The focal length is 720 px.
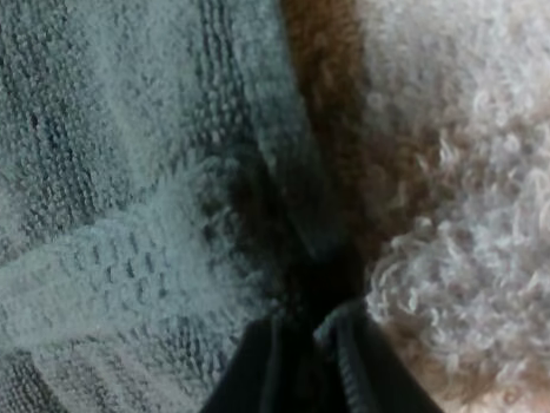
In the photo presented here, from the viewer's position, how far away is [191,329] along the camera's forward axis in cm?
13.3

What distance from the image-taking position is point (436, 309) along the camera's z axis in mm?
105

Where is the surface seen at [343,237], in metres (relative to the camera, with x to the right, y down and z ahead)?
(0.011, 0.005, 0.112)

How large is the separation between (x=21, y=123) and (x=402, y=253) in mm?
84

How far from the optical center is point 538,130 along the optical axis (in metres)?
0.09

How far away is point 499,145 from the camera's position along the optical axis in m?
0.09

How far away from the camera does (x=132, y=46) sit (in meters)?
0.12

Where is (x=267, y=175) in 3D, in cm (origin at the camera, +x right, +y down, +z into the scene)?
(-0.1, -0.5, 11.2)

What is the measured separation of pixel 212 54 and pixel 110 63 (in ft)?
0.09

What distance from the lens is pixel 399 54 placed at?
0.10 metres

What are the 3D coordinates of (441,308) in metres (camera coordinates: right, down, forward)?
(0.024, 0.015, 0.104)

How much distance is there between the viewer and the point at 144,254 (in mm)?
136

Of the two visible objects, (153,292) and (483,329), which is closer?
(483,329)

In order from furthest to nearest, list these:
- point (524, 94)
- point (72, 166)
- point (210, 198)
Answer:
point (72, 166) → point (210, 198) → point (524, 94)

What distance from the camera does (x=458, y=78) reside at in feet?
0.31

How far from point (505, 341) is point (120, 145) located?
0.08 metres

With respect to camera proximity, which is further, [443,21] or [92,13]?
[92,13]

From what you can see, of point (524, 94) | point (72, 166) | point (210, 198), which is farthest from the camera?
point (72, 166)

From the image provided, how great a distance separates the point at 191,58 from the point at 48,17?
3.7 centimetres

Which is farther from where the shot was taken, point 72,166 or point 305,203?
point 72,166

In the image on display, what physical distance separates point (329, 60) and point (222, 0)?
19 mm

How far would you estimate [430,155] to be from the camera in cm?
9.9
